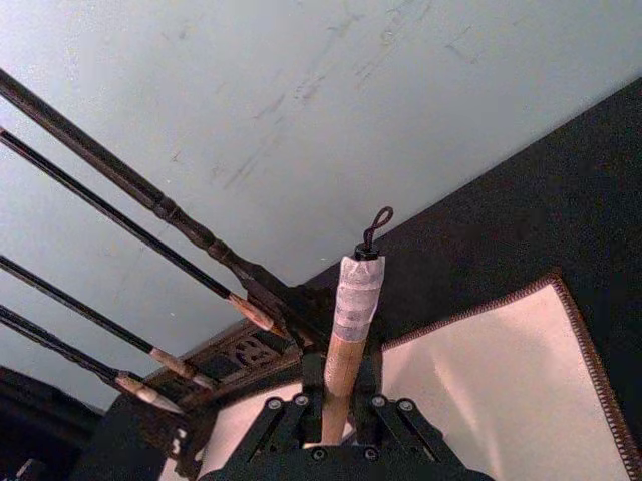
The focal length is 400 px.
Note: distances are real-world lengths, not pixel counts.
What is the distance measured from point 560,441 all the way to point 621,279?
0.096 m

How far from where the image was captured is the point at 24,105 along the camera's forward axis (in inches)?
7.91

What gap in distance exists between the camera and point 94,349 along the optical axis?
2.514 ft

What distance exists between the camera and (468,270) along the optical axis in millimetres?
309

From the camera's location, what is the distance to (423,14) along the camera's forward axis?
0.981ft

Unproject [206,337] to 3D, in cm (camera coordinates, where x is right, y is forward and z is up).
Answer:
(-18.9, 66.2, -16.2)

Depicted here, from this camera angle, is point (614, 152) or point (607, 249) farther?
point (614, 152)

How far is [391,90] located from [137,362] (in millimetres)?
707

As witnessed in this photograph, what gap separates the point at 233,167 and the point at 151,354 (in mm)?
203

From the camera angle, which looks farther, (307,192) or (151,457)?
(151,457)

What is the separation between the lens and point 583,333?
0.695 ft

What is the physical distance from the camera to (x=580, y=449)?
0.181m

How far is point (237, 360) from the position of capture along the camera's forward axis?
338mm

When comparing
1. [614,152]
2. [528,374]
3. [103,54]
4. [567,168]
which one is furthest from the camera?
[103,54]

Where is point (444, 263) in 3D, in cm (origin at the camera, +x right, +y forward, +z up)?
(10.7, 33.6, -1.9)

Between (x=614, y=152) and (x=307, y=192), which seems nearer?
(x=614, y=152)

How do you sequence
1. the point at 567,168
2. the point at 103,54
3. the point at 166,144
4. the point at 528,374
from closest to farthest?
the point at 528,374
the point at 567,168
the point at 103,54
the point at 166,144

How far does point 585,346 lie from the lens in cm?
20.7

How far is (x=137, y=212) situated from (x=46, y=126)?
30.1cm

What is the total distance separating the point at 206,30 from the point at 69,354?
1.033 ft

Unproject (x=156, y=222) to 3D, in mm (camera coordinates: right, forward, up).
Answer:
(-205, 500, 23)

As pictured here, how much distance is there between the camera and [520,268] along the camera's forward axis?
10.78 inches

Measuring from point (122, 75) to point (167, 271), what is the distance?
0.915 ft
